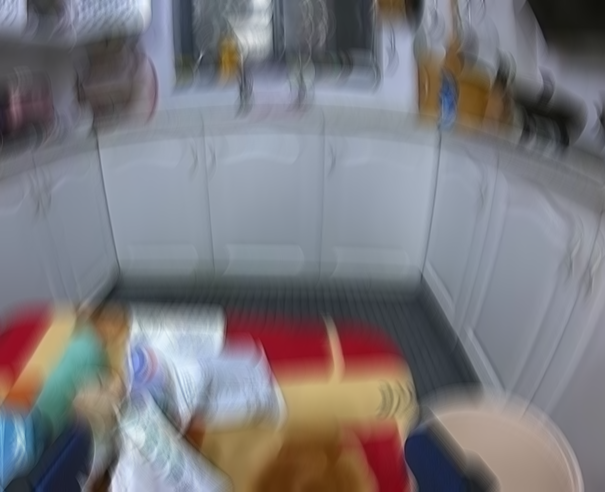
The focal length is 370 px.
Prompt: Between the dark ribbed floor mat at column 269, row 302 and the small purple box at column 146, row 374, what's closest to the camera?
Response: The small purple box.

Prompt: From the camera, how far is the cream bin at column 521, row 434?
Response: About 403mm.

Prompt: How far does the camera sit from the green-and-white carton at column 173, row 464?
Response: About 209mm.

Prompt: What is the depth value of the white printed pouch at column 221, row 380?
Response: About 286mm.

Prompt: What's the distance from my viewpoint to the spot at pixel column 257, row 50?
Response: About 1843mm.

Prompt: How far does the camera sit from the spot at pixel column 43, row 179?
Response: About 976mm.

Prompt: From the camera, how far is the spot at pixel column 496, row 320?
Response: About 953mm.

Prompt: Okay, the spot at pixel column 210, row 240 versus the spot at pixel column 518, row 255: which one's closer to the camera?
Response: The spot at pixel column 518, row 255.

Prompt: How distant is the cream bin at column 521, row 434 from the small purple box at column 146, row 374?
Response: About 485mm.

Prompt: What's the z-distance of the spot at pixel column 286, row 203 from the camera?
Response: About 1477mm.

